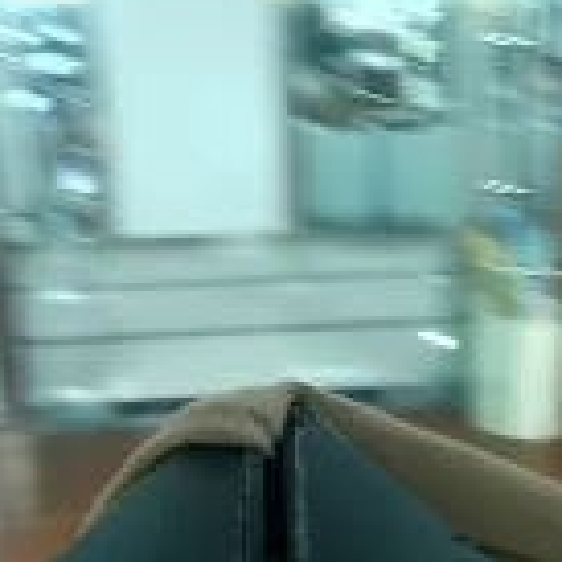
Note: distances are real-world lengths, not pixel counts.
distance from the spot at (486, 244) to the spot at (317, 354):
0.5 m
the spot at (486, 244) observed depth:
2.5 m
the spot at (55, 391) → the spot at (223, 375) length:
0.4 m
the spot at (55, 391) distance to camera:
2.5 m
